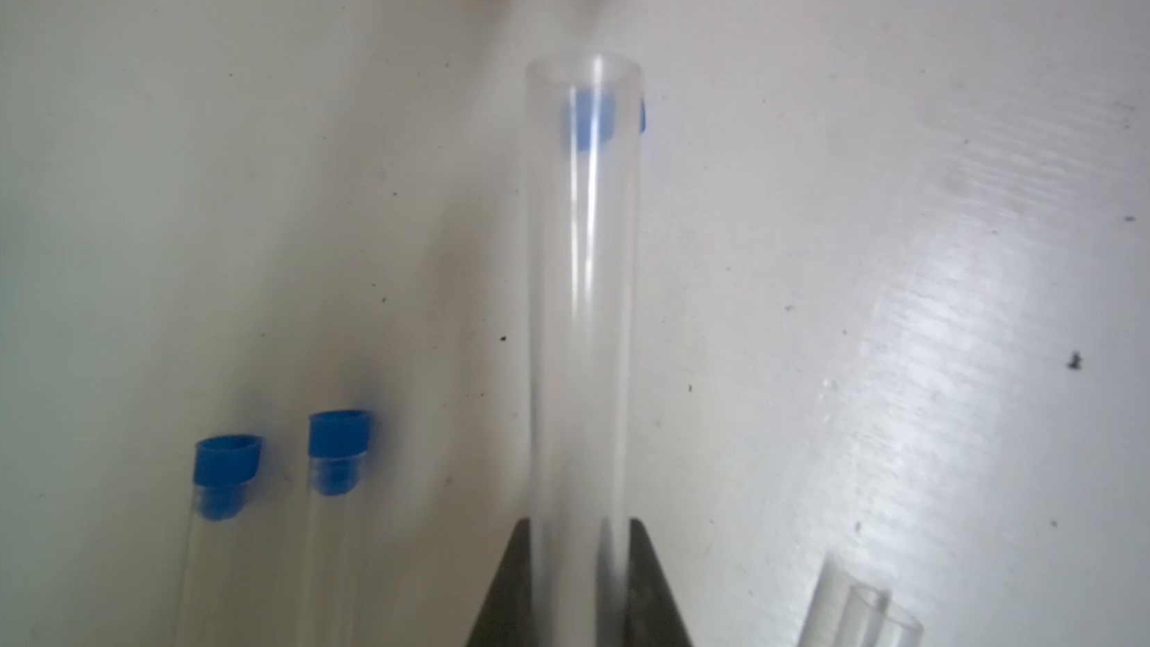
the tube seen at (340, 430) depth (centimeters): 13.0
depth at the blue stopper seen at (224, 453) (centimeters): 13.7
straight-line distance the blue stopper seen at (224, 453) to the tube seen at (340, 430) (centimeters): 3.9
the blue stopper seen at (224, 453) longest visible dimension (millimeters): 26
